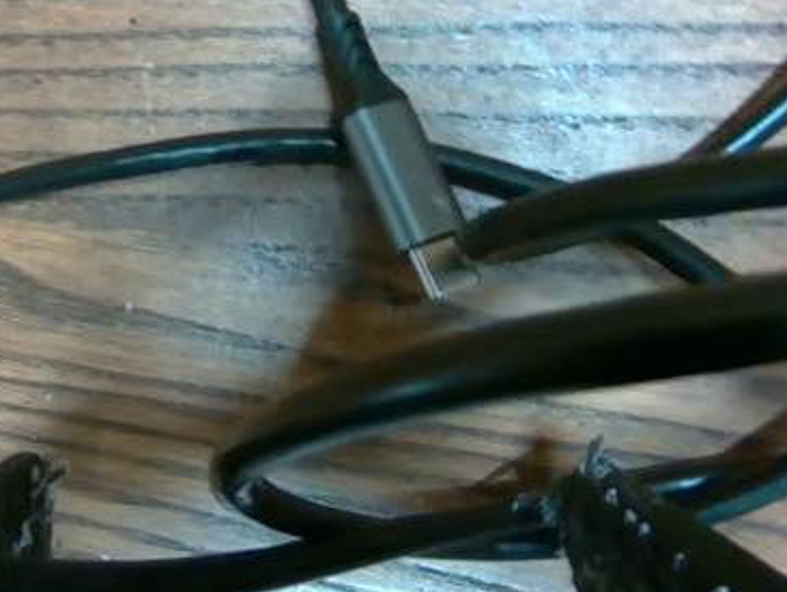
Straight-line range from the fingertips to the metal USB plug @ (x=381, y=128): 52 millimeters.
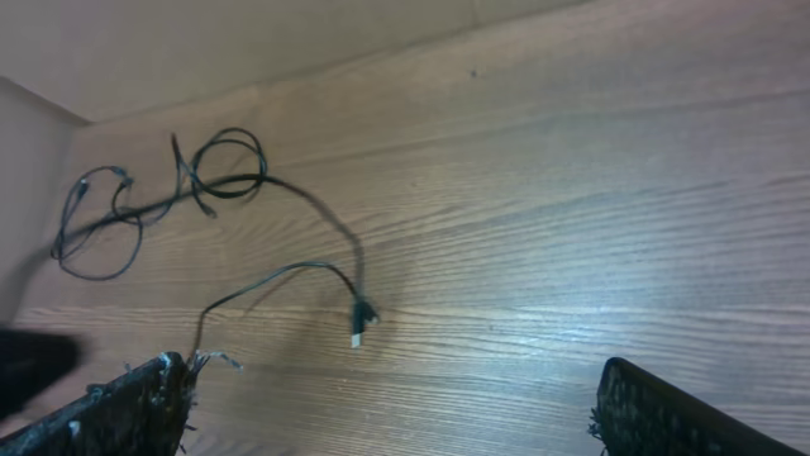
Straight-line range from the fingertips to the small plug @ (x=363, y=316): 410 millimeters.
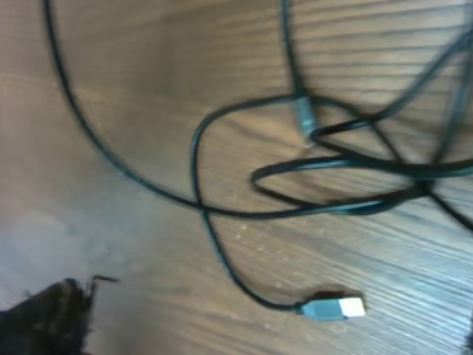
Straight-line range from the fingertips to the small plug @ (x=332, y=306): 189 millimeters.
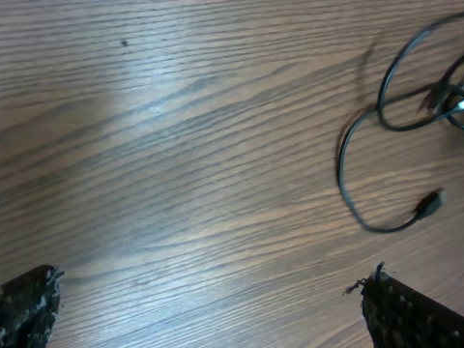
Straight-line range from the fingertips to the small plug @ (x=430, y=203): 342 millimeters.
